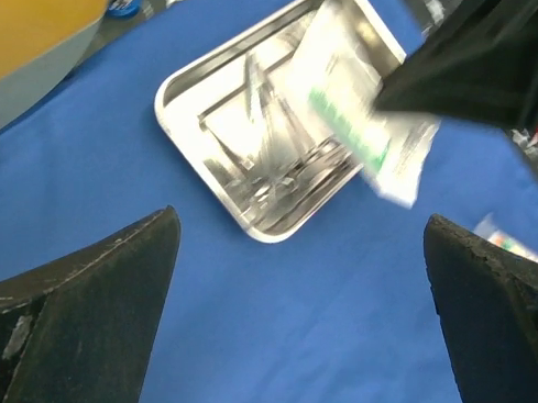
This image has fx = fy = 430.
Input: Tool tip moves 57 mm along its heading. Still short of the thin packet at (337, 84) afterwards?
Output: Yes
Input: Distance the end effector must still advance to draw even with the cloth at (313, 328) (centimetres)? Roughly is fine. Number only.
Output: 6
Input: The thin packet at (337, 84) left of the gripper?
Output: No
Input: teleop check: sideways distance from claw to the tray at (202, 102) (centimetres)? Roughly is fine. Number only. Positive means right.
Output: -9
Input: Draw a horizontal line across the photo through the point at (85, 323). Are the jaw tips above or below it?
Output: Above
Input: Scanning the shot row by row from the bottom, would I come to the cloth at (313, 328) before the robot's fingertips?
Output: Yes
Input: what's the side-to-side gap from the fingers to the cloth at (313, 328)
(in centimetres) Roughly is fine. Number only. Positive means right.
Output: 1
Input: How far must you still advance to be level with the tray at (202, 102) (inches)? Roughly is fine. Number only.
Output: 8
